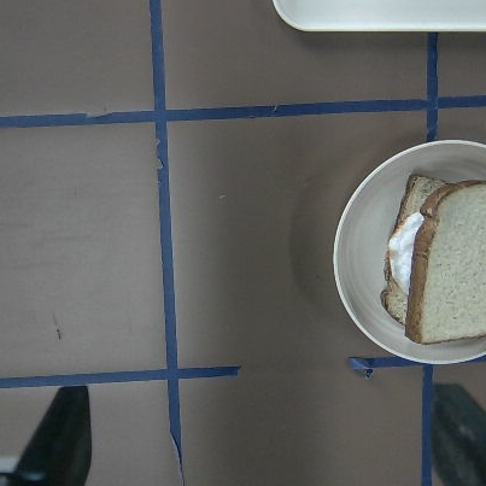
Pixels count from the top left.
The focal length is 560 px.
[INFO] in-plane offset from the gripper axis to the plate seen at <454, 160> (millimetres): 201 to the right, then 55 up
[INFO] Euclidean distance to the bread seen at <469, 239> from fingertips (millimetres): 368
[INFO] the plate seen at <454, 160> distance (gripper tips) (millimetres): 398
